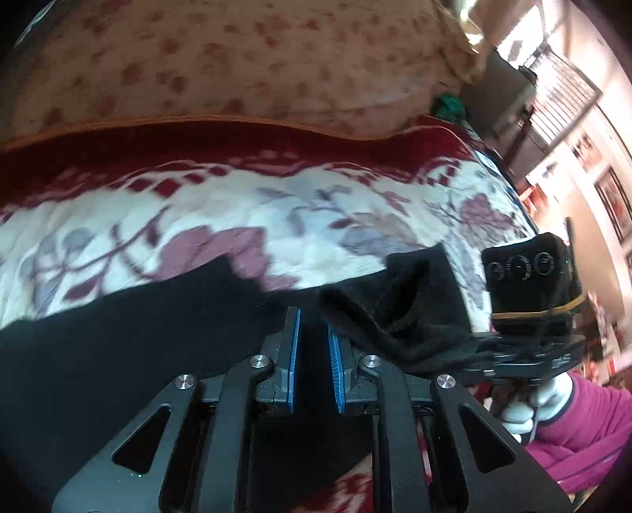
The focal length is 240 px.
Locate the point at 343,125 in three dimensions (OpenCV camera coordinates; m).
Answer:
(0.057, -0.254, 0.411)

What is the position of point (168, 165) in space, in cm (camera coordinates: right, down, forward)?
(-15.8, -10.2, 21.8)

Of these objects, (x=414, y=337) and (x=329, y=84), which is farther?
(x=329, y=84)

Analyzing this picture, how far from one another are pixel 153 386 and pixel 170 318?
0.040 metres

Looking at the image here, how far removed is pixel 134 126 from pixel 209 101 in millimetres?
105

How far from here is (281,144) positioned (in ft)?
1.082

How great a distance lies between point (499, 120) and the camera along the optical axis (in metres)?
0.691

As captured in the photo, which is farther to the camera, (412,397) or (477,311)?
(477,311)

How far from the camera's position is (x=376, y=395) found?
0.065m

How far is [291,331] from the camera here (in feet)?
0.308

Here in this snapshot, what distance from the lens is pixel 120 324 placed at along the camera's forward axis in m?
0.101

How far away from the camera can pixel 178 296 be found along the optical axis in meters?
0.127

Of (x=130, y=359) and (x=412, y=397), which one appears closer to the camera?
(x=412, y=397)

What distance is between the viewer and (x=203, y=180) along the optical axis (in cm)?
22.2

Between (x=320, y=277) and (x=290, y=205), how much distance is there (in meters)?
0.088

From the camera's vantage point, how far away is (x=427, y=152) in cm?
48.8

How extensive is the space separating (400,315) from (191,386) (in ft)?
0.418

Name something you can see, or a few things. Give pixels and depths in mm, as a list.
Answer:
- flowered blanket [277, 213]: 230 mm
